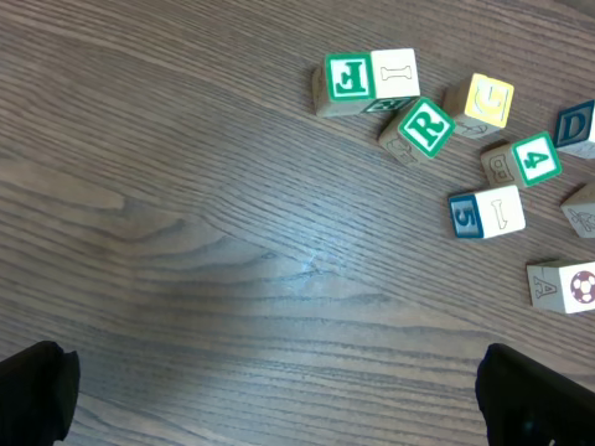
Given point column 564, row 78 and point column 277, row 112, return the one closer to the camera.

Of the two, point column 564, row 78 and point column 277, row 112, the one nearest the camera is point column 277, row 112.

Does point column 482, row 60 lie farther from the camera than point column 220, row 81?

yes

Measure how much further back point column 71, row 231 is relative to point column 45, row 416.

The camera's distance to point column 71, row 231 is greater than its distance to point column 45, row 416 by 152 mm.

